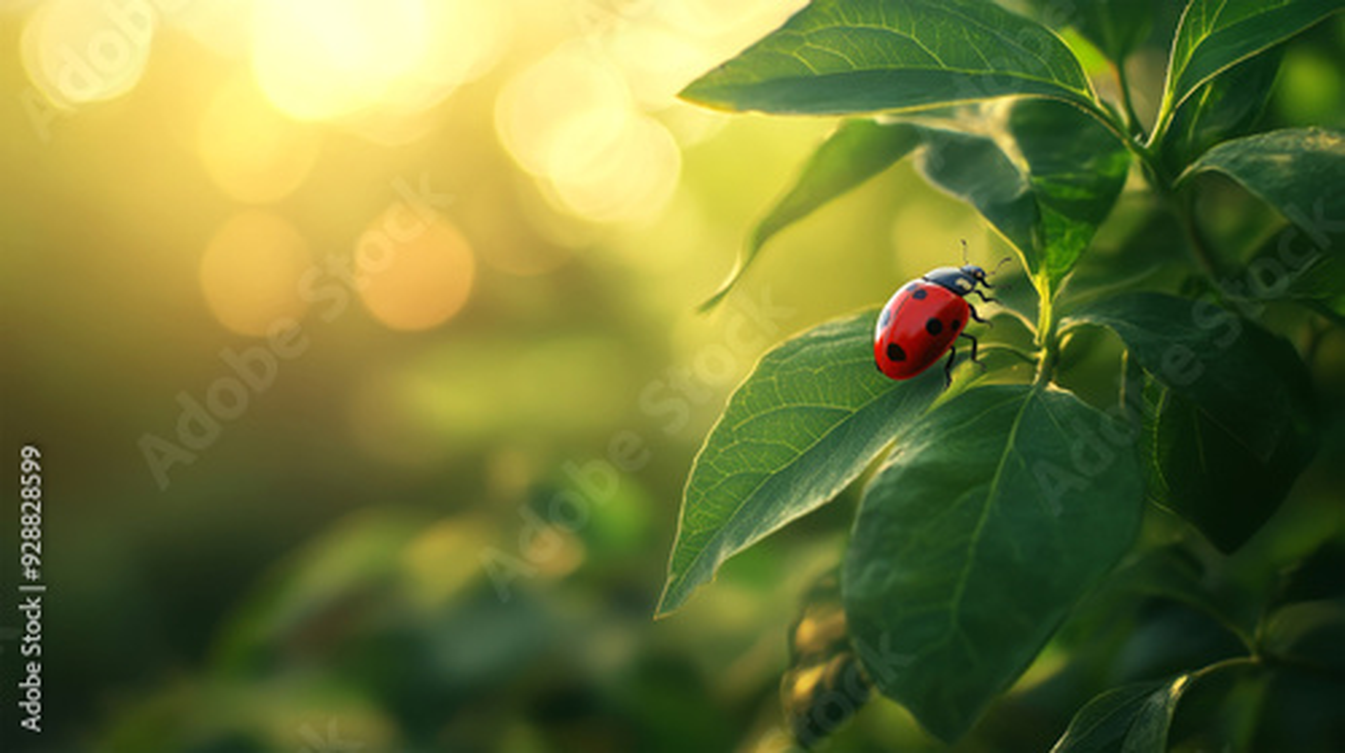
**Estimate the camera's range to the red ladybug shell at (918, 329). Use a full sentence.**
The depth of the red ladybug shell at (918, 329) is 9.5 centimetres.

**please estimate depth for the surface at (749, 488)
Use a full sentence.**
Along the camera's viewing axis, the surface at (749, 488) is 9.1 centimetres out.

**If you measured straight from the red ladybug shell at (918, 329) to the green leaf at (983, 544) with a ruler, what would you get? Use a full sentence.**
A string stretched from the red ladybug shell at (918, 329) to the green leaf at (983, 544) would measure 2.2 centimetres.

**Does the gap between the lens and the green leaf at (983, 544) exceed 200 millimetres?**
No

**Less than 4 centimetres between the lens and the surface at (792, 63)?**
No

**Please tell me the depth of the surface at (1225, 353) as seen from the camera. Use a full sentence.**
From where the picture was taken, the surface at (1225, 353) is about 9.1 centimetres away.

